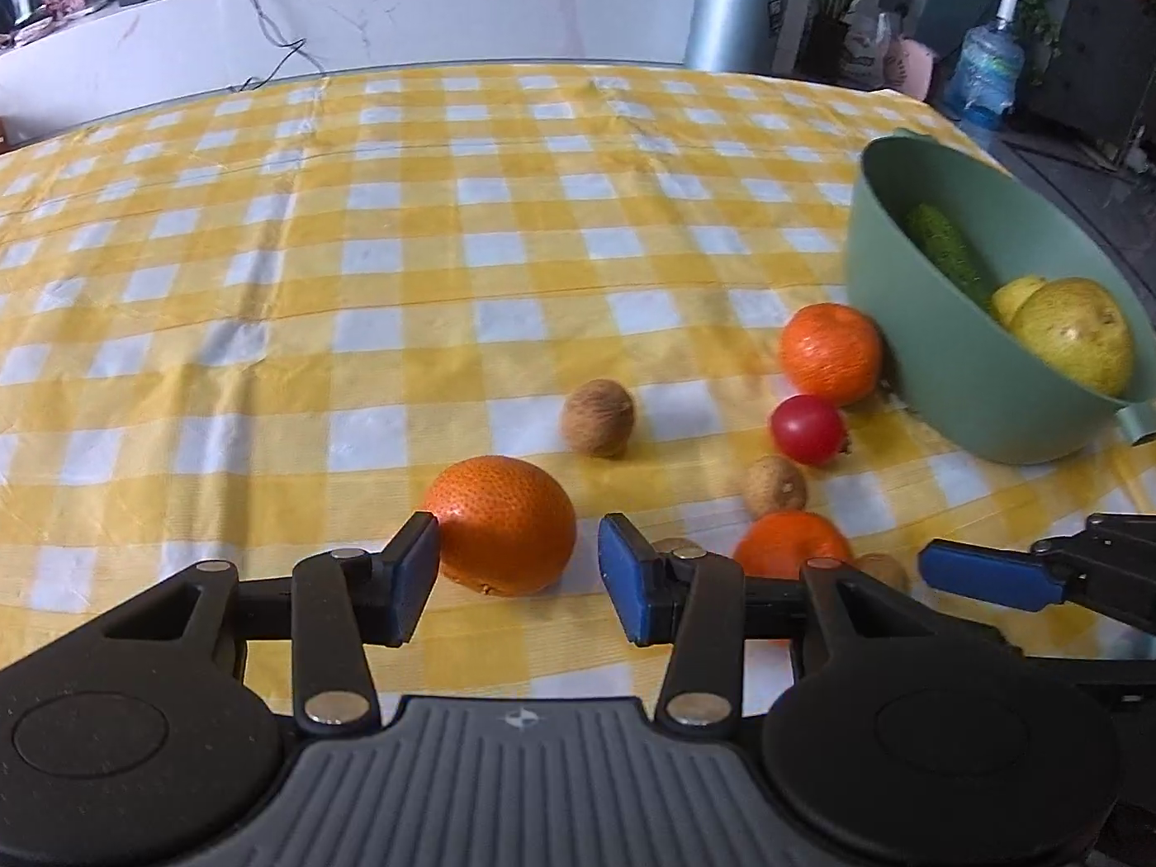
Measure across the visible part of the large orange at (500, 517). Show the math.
Physical span: about 3.9 cm
Opposite edges: (482, 456), (524, 595)
Span in pixels = sqrt((524 - 482)^2 + (595 - 456)^2) = 145 px
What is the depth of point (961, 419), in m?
0.209
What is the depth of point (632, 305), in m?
0.280
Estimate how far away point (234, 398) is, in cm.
23.3
